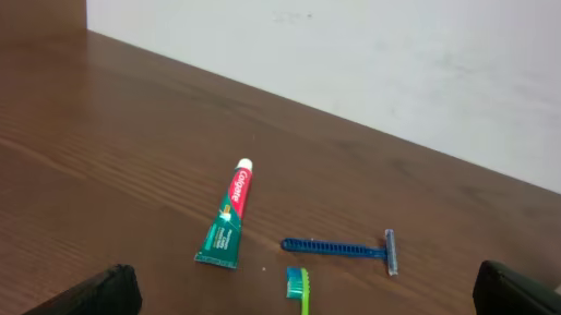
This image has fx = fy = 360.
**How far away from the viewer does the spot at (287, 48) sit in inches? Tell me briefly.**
Around 23.3 inches.

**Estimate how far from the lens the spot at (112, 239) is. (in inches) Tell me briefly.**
Somewhere near 11.8 inches.

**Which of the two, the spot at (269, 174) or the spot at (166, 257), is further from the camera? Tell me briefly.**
That would be the spot at (269, 174).

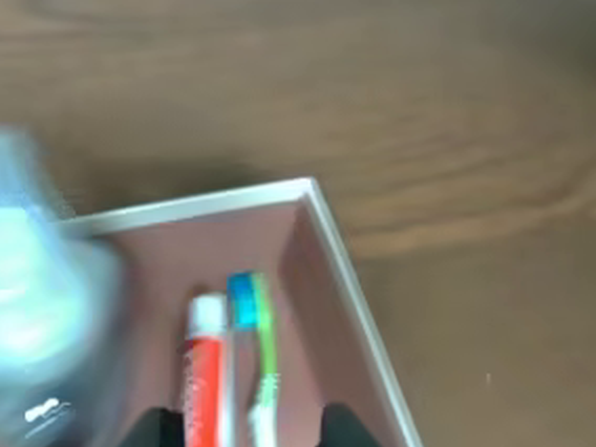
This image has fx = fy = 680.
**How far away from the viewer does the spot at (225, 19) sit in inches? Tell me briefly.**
Around 18.0 inches.

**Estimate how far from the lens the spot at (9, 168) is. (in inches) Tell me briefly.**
Somewhere near 7.4 inches.

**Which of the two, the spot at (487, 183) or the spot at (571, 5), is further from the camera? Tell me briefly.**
That would be the spot at (571, 5).

